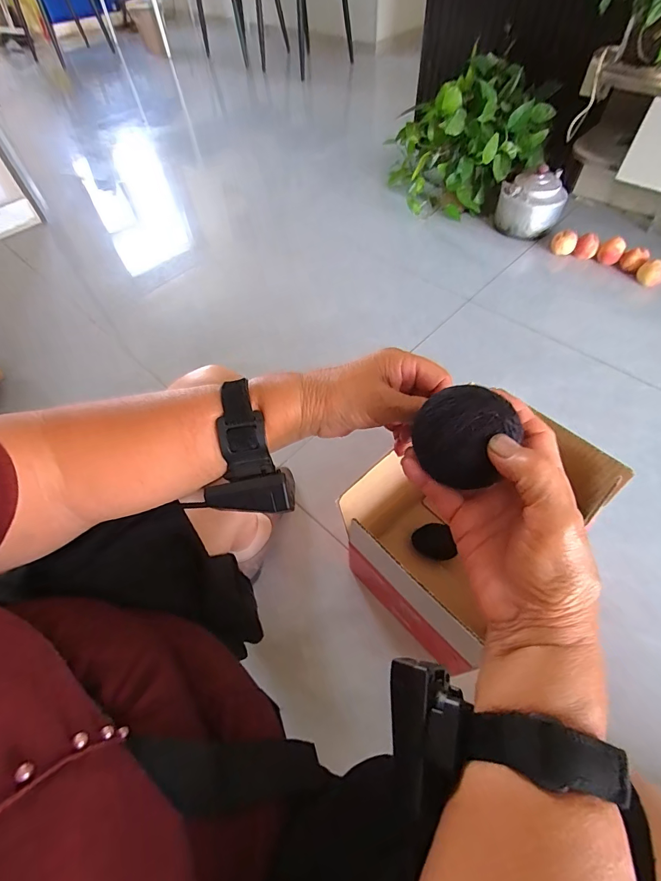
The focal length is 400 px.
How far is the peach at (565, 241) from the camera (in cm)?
126.3
